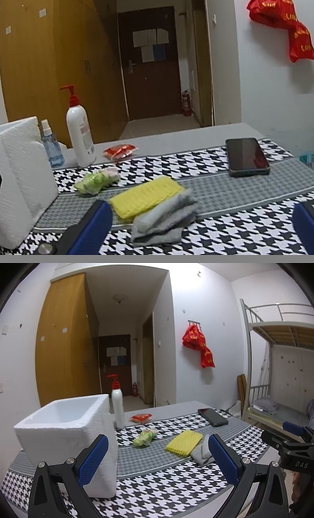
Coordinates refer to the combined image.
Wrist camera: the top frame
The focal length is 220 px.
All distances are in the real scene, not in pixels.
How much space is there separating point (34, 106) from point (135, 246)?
5.284 feet

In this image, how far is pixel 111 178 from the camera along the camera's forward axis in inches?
16.00

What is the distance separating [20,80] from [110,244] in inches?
65.86

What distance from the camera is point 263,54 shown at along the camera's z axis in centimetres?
127.6

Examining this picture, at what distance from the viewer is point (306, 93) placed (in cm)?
133.0

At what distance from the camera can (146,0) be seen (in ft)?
11.635

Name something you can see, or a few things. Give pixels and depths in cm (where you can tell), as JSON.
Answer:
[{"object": "yellow sponge", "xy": [146, 194], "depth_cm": 33.2}, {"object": "black phone", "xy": [246, 156], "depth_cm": 41.2}, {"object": "small blue spray bottle", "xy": [51, 146], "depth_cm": 54.0}, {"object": "white pump bottle", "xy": [79, 133], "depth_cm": 49.6}, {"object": "red packet", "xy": [120, 151], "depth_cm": 51.9}, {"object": "white foam box", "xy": [6, 177]}]

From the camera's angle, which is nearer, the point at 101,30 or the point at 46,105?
the point at 46,105

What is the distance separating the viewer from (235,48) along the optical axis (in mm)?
1319

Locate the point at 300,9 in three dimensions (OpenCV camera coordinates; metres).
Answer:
(0.983, -0.902, 1.158)

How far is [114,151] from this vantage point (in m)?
0.536

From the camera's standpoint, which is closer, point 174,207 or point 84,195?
point 174,207

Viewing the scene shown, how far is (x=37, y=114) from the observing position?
1.533m

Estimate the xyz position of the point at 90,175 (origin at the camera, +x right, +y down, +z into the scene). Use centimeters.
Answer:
(-12.7, 8.8, 38.9)

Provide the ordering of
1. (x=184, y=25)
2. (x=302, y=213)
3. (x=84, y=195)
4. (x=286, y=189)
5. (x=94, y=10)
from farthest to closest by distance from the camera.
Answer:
1. (x=184, y=25)
2. (x=94, y=10)
3. (x=84, y=195)
4. (x=286, y=189)
5. (x=302, y=213)

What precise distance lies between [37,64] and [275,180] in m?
1.675

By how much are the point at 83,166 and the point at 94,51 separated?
2184 millimetres

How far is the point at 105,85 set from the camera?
9.159 ft
